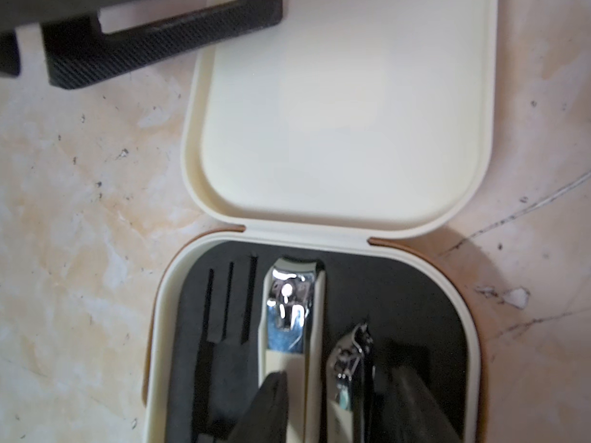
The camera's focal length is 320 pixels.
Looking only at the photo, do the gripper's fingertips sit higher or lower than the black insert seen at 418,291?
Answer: Lower
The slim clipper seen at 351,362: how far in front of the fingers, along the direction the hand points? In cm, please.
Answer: 0.8 cm
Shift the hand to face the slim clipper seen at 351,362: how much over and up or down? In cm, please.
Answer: Right by 0.5 cm, up by 0.6 cm
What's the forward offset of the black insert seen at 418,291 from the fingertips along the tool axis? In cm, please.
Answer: 1.6 cm
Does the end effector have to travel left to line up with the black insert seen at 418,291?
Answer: Nope
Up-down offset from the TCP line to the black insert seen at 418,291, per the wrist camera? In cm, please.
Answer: Up by 2.5 cm
